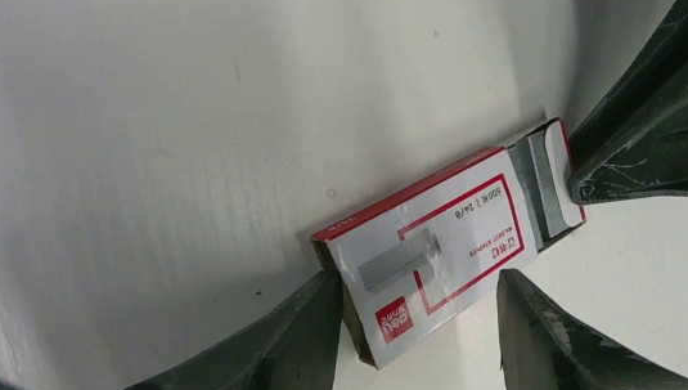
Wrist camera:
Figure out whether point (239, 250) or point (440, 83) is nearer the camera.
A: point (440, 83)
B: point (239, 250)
B
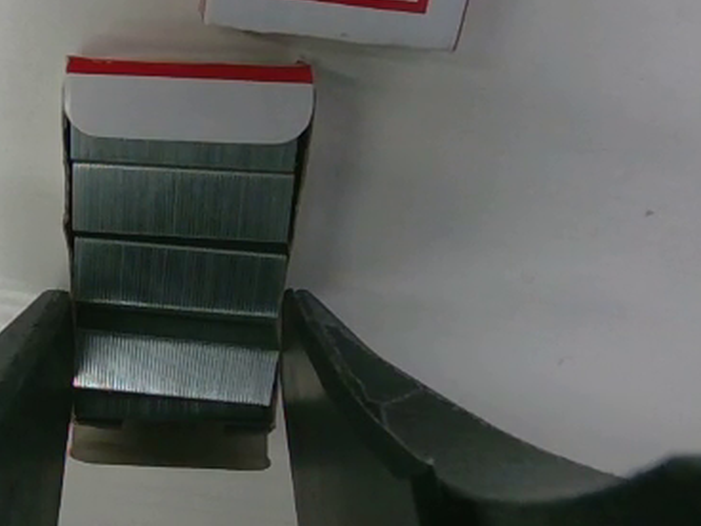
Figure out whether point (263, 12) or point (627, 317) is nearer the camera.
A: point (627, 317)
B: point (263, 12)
B
